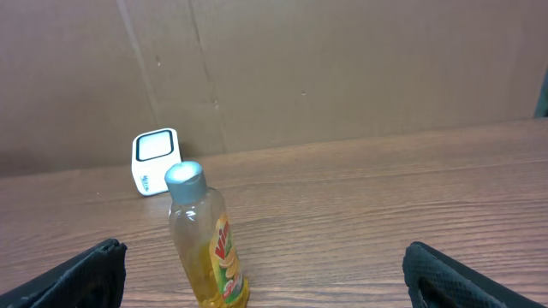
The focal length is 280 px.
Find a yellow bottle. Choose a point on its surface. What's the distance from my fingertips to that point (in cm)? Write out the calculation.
Where the fingertips would meet: pixel (271, 254), depth ~ 9.5 cm
Yellow bottle: pixel (200, 232), depth ~ 23.0 cm
Forward = object depth - fingertip depth = 23.0 - 9.5 = 13.5 cm
Right of the fingertips ~ -5.9 cm
Down from the fingertips ~ 3.1 cm
Distance = sqrt(forward**2 + right**2 + down**2) = sqrt(13.5**2 + (-5.9)**2 + 3.1**2) = 15.1 cm
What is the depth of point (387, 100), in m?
0.586
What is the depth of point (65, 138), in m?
0.689
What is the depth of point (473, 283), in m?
0.065
